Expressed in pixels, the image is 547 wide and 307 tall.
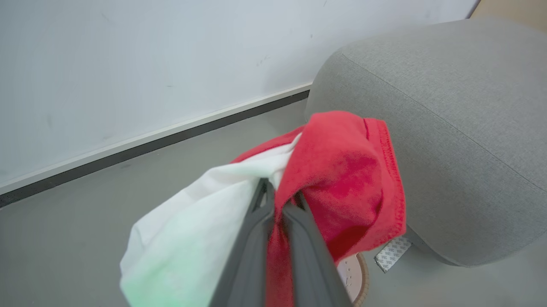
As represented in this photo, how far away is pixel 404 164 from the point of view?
42.3cm

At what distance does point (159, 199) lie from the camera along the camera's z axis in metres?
0.579

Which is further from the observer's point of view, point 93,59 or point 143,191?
point 143,191

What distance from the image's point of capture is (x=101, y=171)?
2.010 ft

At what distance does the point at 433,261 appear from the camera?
531 millimetres

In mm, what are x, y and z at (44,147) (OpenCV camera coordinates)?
(-571, -40, 490)

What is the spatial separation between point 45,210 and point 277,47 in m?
0.809

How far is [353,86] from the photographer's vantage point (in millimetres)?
471

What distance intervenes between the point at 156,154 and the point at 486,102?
83.2cm

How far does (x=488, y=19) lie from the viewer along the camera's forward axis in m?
0.618

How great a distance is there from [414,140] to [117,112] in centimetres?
70.1

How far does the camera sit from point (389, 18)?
33.93 inches

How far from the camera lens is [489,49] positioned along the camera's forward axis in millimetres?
476

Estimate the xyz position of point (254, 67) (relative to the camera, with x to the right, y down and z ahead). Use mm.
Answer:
(-62, -312, 676)

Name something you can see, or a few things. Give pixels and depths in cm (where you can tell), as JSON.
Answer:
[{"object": "clothing", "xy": [346, 170]}, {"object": "seat", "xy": [436, 119], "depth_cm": 37.3}, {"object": "white tag", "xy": [392, 253], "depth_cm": 53.5}]

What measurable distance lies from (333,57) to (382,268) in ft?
1.776

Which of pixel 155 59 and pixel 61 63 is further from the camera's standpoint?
pixel 155 59

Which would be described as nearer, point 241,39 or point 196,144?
point 241,39
